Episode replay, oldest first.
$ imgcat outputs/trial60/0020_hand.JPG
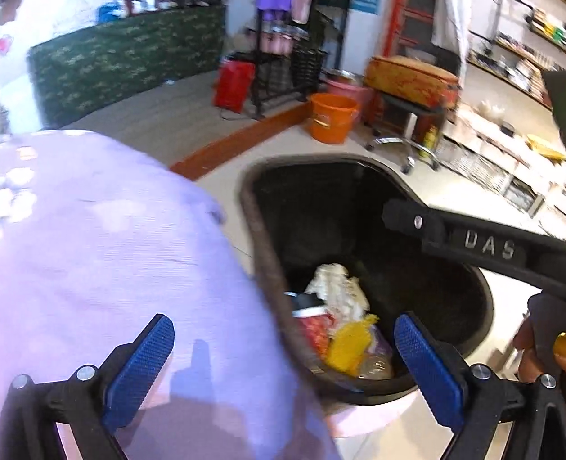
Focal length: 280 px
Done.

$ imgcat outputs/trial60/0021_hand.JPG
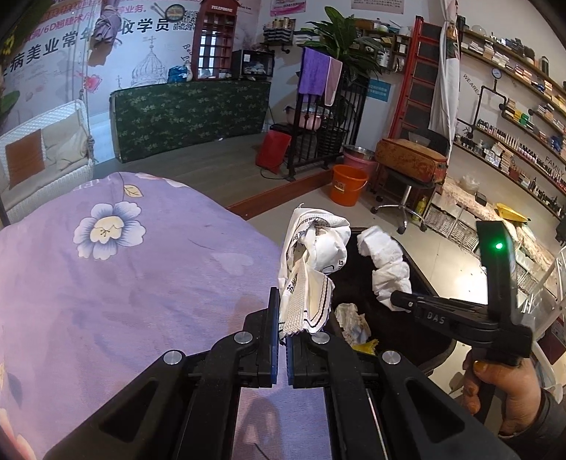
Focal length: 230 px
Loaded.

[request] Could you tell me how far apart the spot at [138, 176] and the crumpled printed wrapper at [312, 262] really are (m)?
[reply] 0.43
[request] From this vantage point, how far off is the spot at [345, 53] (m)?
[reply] 1.62
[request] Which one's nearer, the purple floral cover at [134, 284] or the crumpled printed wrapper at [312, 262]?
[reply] crumpled printed wrapper
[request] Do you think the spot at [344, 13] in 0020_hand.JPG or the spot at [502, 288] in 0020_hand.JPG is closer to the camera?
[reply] spot at [502, 288] in 0020_hand.JPG
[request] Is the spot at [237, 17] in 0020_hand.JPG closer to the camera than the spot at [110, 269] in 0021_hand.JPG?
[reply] nope
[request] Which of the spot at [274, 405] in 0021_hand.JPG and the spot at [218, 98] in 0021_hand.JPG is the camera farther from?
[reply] spot at [218, 98] in 0021_hand.JPG
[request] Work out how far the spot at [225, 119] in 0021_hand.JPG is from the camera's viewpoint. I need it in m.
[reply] 2.37
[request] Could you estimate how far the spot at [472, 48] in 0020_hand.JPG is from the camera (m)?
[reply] 1.27
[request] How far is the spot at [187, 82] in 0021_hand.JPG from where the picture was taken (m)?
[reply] 1.81
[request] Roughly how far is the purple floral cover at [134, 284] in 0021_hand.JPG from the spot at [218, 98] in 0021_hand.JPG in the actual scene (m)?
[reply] 2.53
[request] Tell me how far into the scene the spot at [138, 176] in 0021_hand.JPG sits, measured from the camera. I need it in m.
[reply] 0.38
